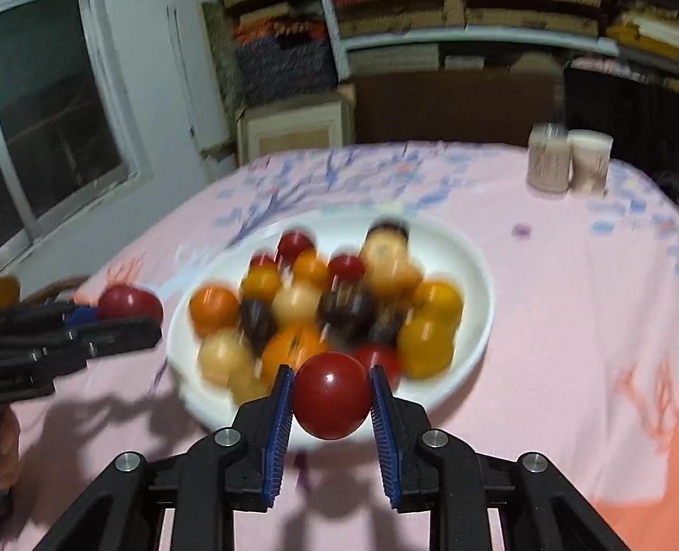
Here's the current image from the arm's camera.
Tell me the distance from the camera to the bowl at (472, 273).
(a) 15.9 centimeters (b) 38.4 centimeters (c) 24.7 centimeters
=> c
distance camera the small red tomato at (330, 396)
(a) 17.7 centimeters (b) 5.9 centimeters (c) 10.2 centimeters
=> c
When you look at this photo, can you tell me which of the two, point (277, 227) or the apple at (129, 303), is positioned farther away from the camera that took it?
(a) the apple at (129, 303) (b) point (277, 227)
=> b
I'm wondering how far the small red tomato at (330, 396) is from the apple at (129, 303).
(a) 7.1 centimeters (b) 12.3 centimeters
=> b
What depth would a depth sensor at the camera report for point (95, 107)?
(a) 63.1 centimeters (b) 104.0 centimeters
=> b
Say whether point (364, 536) sits closer to the lens than point (229, 441) does.
(a) No (b) Yes
=> a
Distance of point (562, 315) from the lens?
(a) 15.8 centimeters (b) 22.6 centimeters
=> b
depth of point (585, 483)
(a) 6.2 centimeters (b) 11.7 centimeters
=> b
